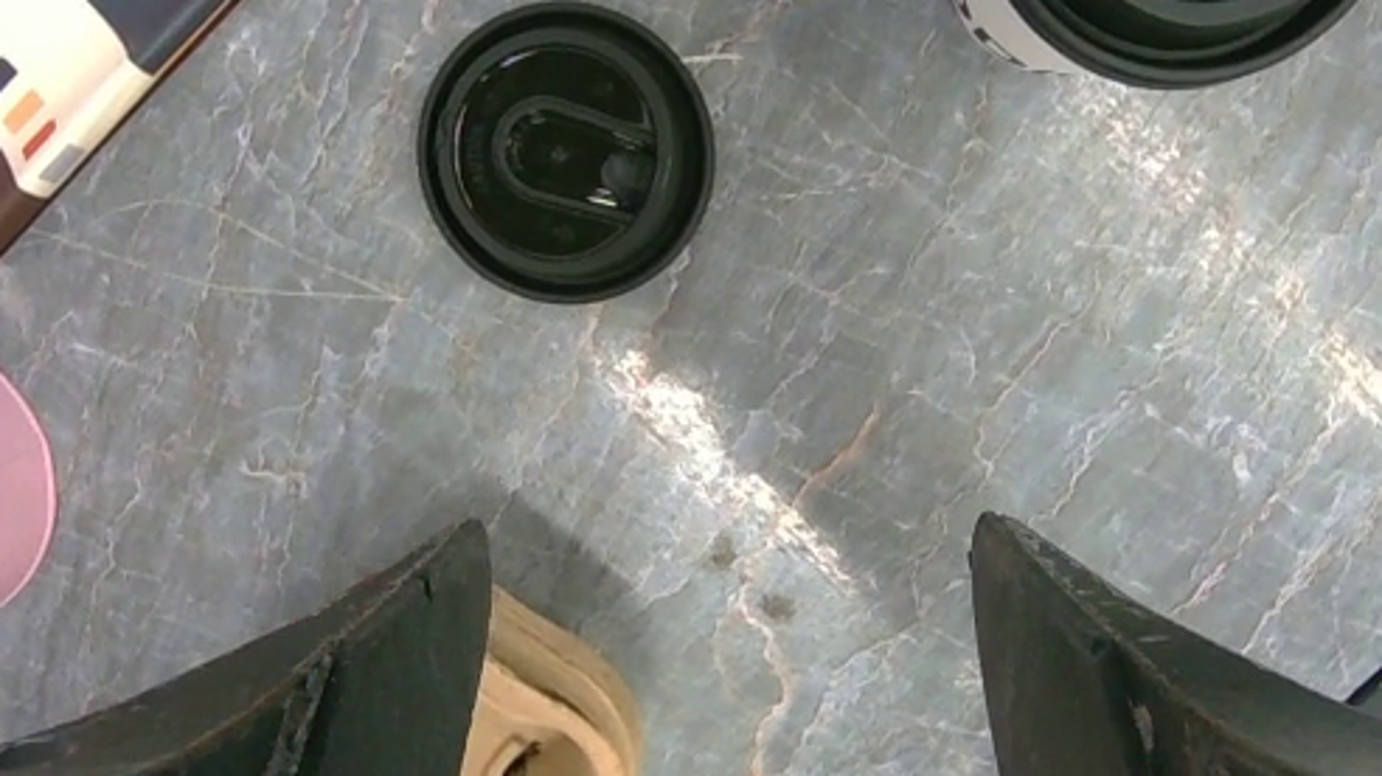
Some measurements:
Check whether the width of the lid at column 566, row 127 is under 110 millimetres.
yes
